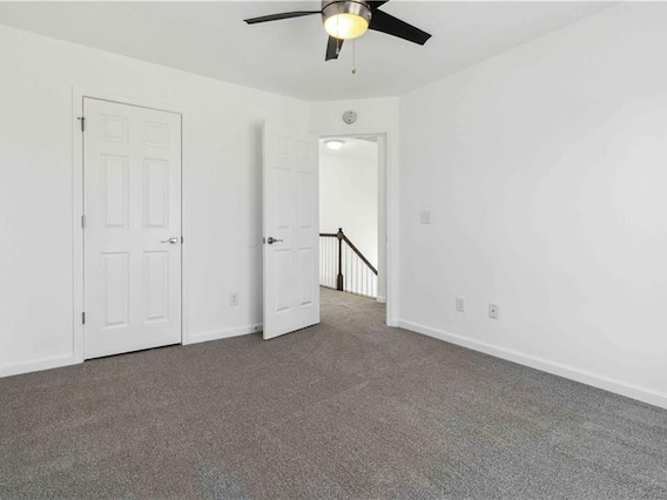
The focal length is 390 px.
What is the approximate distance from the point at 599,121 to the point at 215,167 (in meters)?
2.99

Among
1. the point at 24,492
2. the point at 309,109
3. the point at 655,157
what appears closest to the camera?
the point at 24,492

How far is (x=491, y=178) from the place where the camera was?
10.3 feet

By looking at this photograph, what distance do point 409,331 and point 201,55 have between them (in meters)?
3.07

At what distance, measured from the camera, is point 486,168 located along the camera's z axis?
316 cm

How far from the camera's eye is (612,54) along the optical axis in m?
2.41

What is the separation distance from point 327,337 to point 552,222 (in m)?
2.12

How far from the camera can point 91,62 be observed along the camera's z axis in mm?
2931

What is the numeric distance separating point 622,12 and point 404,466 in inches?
113

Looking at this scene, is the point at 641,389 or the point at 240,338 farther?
the point at 240,338

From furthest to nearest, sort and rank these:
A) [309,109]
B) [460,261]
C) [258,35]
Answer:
[309,109] → [460,261] → [258,35]

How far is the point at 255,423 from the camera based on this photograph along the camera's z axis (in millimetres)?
2048

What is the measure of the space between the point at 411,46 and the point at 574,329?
2346 mm

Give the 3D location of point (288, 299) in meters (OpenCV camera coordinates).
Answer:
(-0.44, 0.49, 3.78)

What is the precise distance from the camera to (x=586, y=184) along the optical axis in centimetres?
255

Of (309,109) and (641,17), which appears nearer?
(641,17)

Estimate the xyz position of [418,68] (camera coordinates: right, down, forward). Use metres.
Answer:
(0.73, -1.55, 3.30)

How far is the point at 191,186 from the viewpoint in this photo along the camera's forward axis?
3.41 metres

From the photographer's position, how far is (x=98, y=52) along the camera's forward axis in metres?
2.95

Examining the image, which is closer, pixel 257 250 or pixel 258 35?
pixel 258 35

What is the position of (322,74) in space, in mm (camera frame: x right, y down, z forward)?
(-98, -1563, 3431)

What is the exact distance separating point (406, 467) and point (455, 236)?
222 centimetres

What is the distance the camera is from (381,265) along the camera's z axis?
5.37 metres
